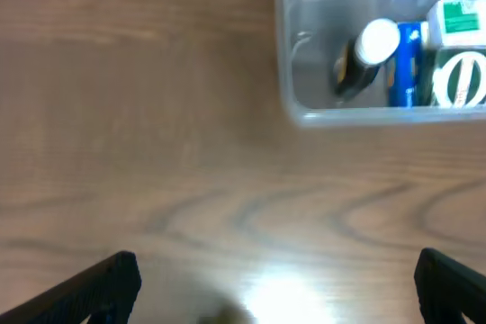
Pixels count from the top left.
Say the depth of the container. (Unit: m)
0.348 m

Width across the white cap at [379, 39], please. (Unit: m)
0.030 m

Depth reading at the green Zam-Buk box? (Unit: m)
0.272 m

